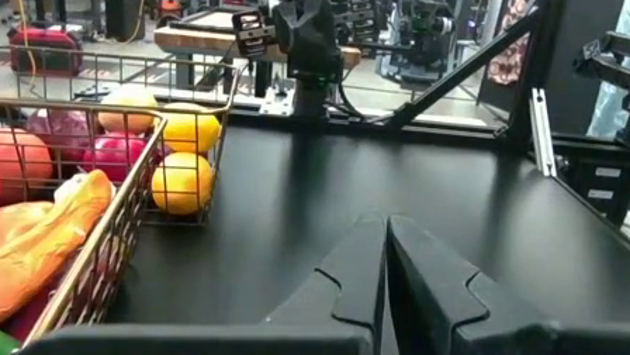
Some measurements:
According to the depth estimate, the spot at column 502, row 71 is four hundred seventeen centimetres from the camera.
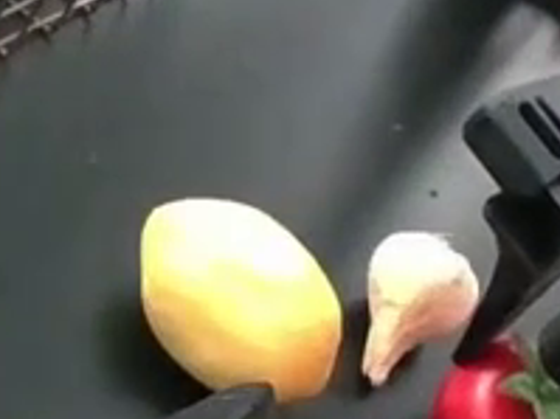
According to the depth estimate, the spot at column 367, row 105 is forty-nine centimetres from the camera.
